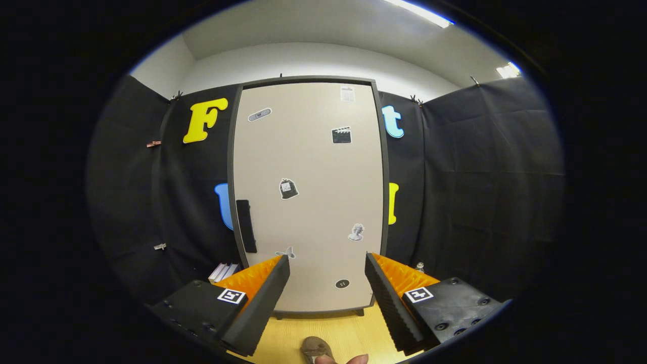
1. Give the depth of the dark vertical handle seen at (246, 225) relative to the camera. No need to be exact.
13 inches.
2. If I drew a straight line from the dark vertical handle seen at (246, 225) to the point at (445, 172), how long would it be? No need to be exact.
39 inches.
3. Tell me the distance between the tall beige shoe cabinet seen at (308, 191) and the point at (322, 81). No need to be exact.
13 inches.
